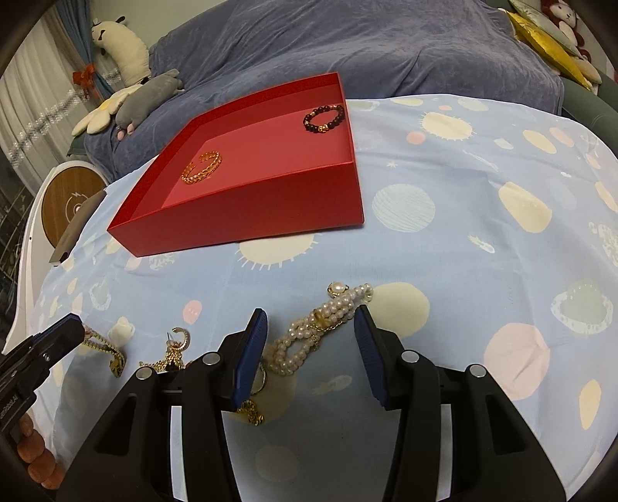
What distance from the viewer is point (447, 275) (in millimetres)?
122

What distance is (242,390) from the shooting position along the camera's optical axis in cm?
7.0

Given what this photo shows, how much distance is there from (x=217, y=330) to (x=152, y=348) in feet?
0.211

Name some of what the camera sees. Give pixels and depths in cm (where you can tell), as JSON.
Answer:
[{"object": "gold bangle", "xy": [202, 167]}, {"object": "red tray", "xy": [247, 216], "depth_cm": 15.4}, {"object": "light blue planet-print cloth", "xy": [464, 232], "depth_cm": 13.4}, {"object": "pearl bracelet", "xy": [321, 323]}, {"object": "dark bead bracelet", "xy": [324, 118]}]

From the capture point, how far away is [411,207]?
157mm

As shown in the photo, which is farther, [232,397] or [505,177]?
[505,177]

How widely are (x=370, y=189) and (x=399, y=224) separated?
0.041 meters

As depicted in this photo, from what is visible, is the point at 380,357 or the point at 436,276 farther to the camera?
the point at 436,276

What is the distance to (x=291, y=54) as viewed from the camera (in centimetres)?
70.4

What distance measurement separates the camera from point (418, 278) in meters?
0.127

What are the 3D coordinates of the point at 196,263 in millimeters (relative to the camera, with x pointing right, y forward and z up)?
(-92, 179, -10)

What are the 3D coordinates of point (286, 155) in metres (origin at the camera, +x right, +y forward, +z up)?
(-0.024, 0.236, 0.100)

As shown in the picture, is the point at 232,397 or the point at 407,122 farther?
the point at 407,122

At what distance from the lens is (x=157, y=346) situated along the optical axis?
141 mm

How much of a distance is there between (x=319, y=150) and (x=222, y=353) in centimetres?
20.3

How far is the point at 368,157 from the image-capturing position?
200mm

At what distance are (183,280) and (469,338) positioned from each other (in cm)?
20.1

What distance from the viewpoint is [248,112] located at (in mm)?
304
